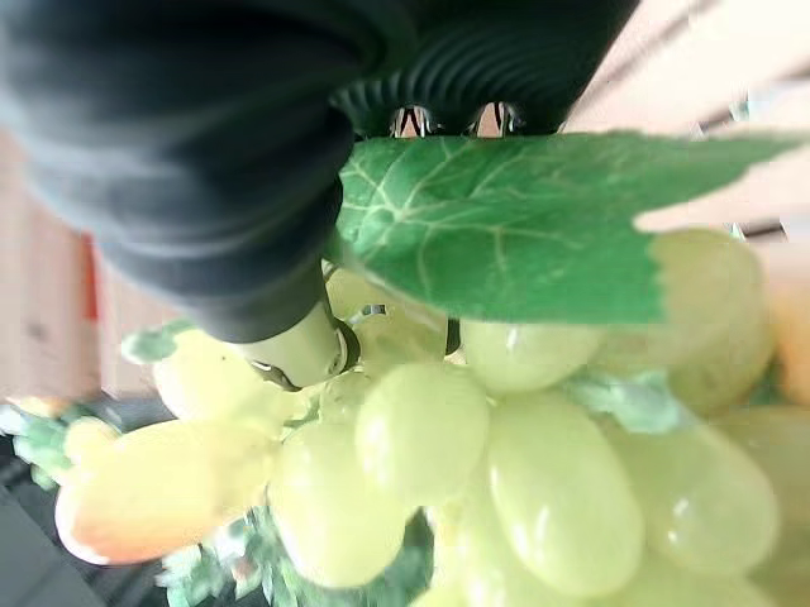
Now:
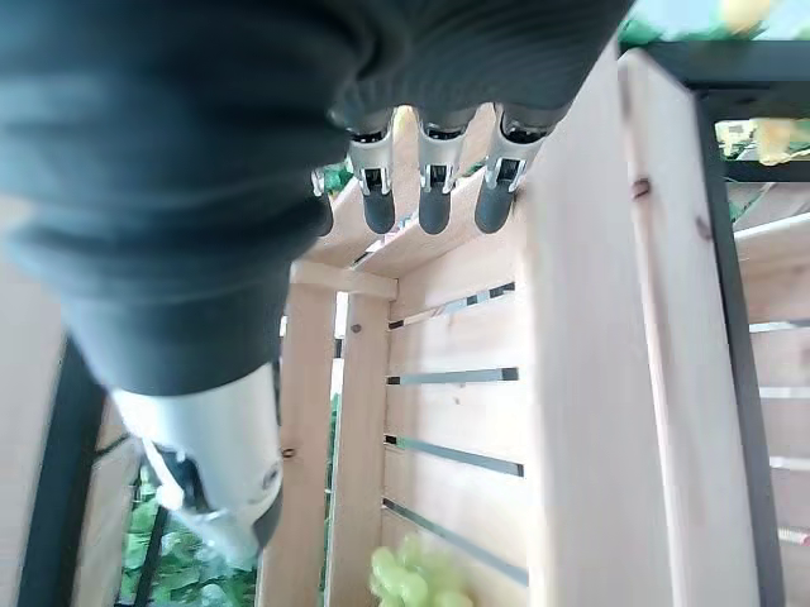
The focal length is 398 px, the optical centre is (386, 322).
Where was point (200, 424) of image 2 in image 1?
moved
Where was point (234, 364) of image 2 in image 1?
on the gripper
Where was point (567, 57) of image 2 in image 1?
on the gripper
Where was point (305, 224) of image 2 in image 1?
on the gripper
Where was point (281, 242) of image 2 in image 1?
on the gripper
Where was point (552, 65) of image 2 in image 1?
on the gripper
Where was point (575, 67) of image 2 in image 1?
on the gripper
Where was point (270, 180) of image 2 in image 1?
on the gripper
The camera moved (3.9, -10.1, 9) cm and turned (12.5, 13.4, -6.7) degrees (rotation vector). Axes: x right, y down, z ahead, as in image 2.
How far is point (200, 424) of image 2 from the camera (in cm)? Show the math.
In image 1: it moved, so can't triangulate
Estimated depth ≈ 7.4 cm
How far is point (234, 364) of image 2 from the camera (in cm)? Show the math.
In image 1: it moves with the camera, so can't triangulate
Estimated depth ≈ 7.2 cm
